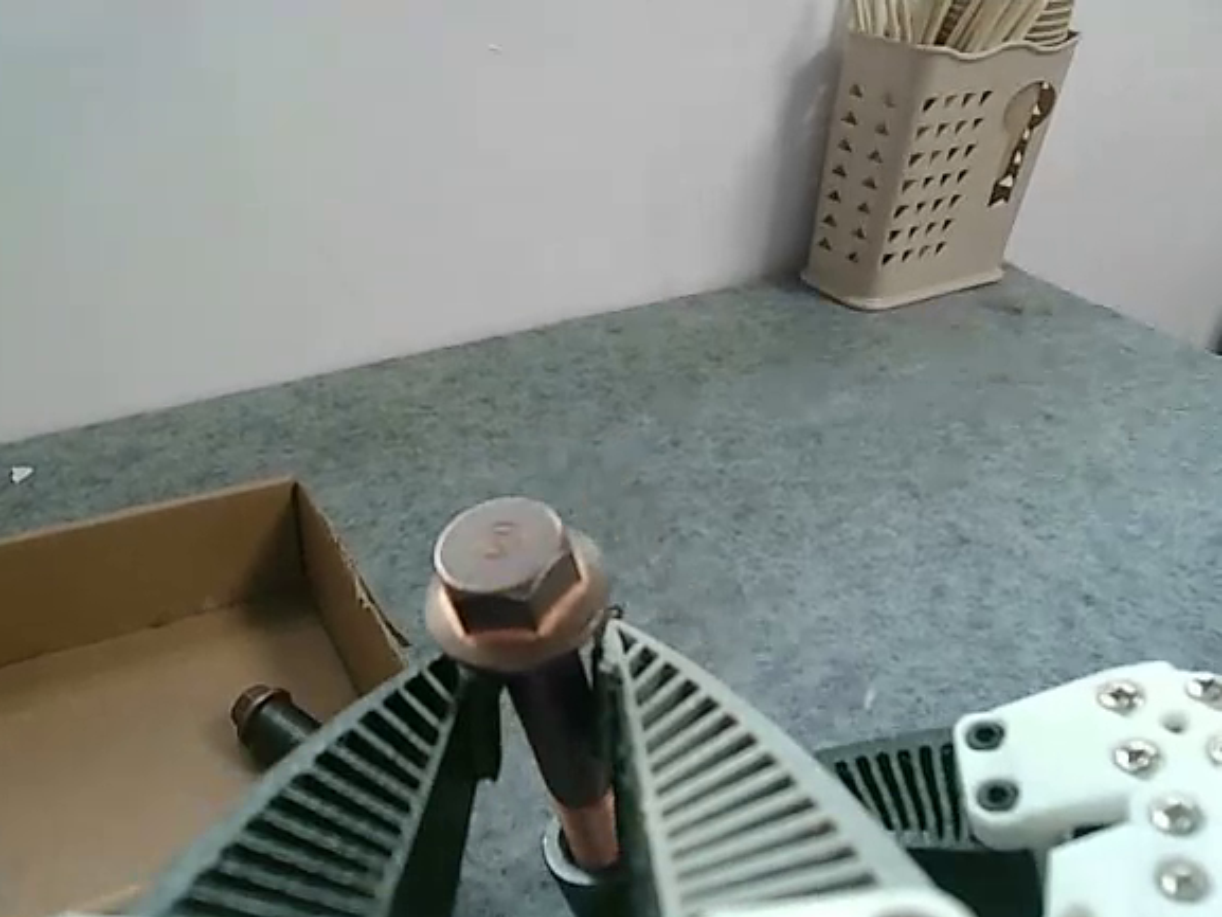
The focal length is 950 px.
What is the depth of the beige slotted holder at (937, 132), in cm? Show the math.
True span ≈ 15.9 cm
Opposite edges: (907, 301), (959, 54)
Span in pixels = sqrt((959 - 907)^2 + (301 - 54)^2) = 252 px
Distance = focal length * true span / span in pixels = 950 * 15.9 / 252 = 59.9 cm
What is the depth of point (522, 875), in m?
0.275
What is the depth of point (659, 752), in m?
0.098
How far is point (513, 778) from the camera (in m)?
0.303
